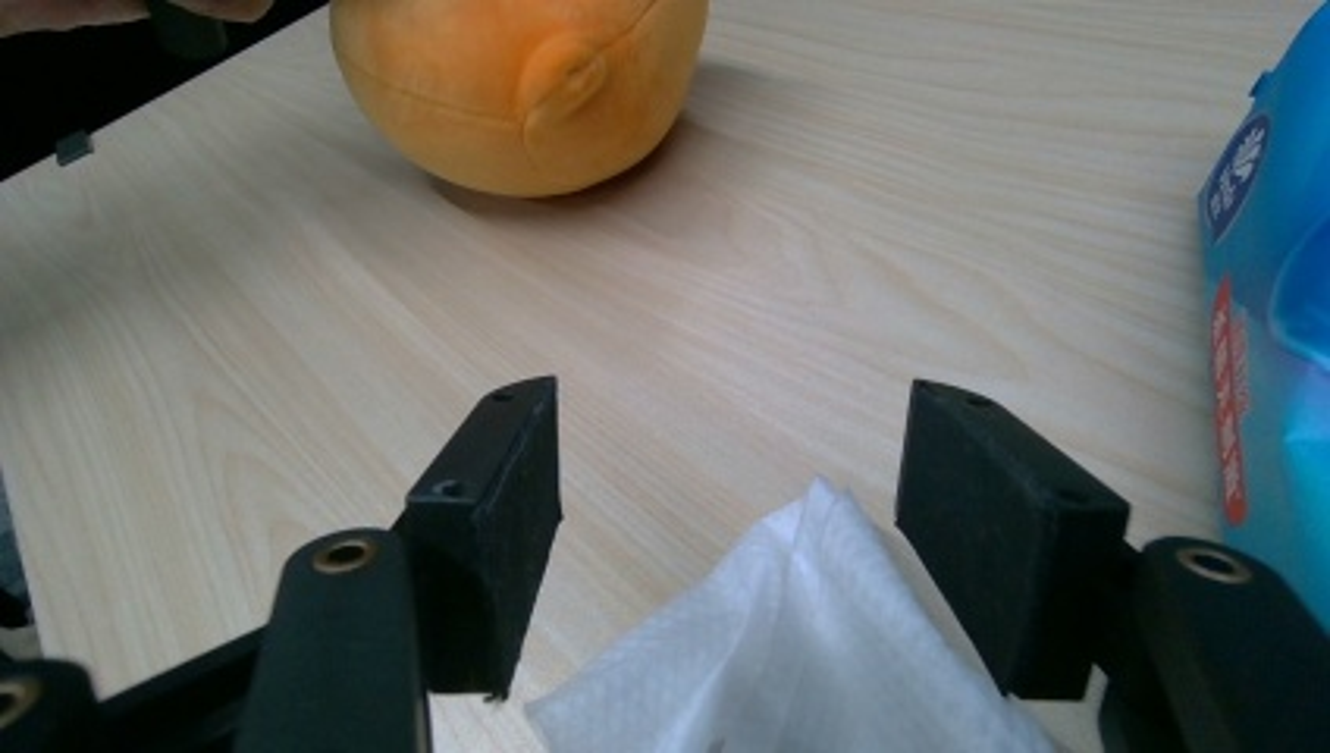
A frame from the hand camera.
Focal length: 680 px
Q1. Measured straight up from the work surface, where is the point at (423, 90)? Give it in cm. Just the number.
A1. 6.5

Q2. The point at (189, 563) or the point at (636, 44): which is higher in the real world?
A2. point at (636, 44)

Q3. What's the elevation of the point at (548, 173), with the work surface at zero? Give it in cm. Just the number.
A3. 2.7

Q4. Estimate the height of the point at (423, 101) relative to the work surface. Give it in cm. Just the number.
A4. 6.2

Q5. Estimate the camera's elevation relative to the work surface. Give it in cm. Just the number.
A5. 15.4

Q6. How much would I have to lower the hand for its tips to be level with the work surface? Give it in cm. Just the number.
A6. 6.4

